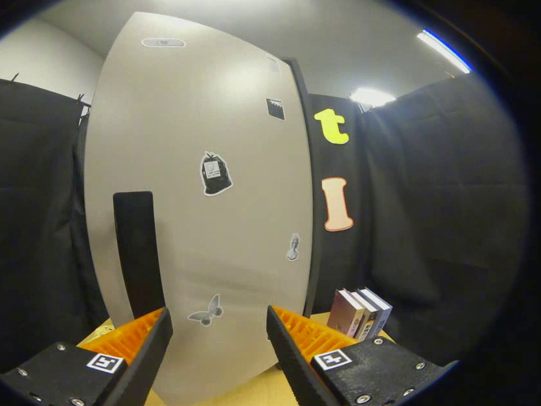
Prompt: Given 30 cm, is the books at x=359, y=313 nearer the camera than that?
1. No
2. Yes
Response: 1

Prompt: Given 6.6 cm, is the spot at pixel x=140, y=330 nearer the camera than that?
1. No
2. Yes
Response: 1

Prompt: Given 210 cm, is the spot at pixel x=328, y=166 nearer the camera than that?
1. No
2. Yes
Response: 2

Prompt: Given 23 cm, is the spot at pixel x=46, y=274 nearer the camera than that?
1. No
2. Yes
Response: 1

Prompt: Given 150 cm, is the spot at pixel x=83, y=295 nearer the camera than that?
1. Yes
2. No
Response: 1

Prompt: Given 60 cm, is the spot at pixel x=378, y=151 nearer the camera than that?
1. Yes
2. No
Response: 2

